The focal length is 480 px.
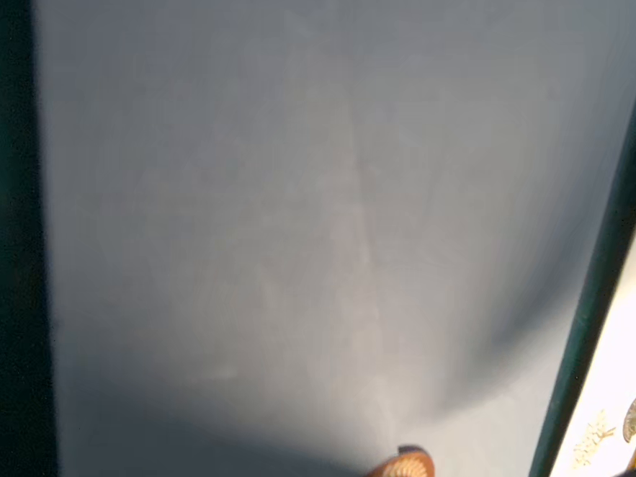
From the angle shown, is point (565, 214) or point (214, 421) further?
point (565, 214)

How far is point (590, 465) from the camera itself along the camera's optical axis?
15.5cm

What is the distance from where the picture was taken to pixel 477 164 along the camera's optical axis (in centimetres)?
7.9

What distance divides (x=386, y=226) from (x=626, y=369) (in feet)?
0.41

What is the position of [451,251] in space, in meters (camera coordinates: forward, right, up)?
(0.083, 0.024, -0.002)

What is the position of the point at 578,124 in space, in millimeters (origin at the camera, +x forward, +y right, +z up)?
(92, 54, 22)

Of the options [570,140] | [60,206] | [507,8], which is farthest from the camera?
[570,140]

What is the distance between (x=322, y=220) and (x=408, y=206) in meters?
0.02

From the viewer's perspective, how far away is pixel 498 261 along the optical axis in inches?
3.60

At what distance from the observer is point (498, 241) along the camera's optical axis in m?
0.09

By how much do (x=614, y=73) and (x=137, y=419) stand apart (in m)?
0.10

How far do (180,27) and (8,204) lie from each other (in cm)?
2.2

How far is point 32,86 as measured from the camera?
46 mm

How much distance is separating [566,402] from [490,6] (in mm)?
109

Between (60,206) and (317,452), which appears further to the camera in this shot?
(317,452)

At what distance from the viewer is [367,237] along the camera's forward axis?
0.235 feet

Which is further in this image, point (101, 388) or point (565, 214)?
point (565, 214)

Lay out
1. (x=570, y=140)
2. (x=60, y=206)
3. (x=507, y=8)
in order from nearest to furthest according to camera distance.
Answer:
(x=60, y=206), (x=507, y=8), (x=570, y=140)

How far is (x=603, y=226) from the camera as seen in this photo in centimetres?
11.1

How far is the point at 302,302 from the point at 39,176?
0.03 m

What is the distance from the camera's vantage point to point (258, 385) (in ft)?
0.23

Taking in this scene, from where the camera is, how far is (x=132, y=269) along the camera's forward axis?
0.06 meters

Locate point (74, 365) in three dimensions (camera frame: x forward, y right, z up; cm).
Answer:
(5.6, -2.5, -1.3)
